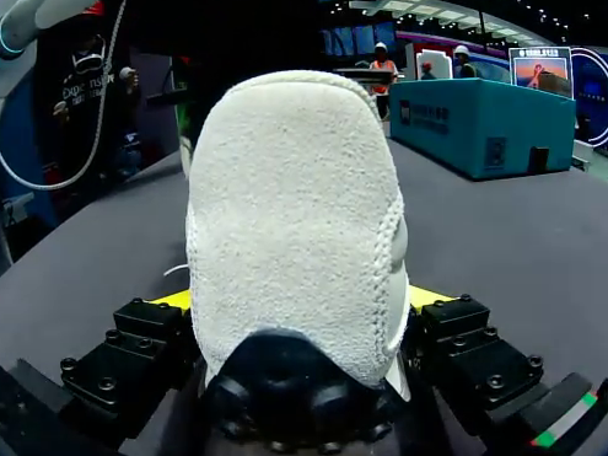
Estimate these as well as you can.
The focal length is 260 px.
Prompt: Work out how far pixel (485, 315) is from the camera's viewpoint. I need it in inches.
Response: 2.7 inches

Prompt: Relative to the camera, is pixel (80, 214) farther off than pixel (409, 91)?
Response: no

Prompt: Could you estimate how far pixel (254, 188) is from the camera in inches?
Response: 2.6 inches

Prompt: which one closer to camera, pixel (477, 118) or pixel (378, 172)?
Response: pixel (378, 172)

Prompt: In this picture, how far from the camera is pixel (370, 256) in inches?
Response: 2.6 inches

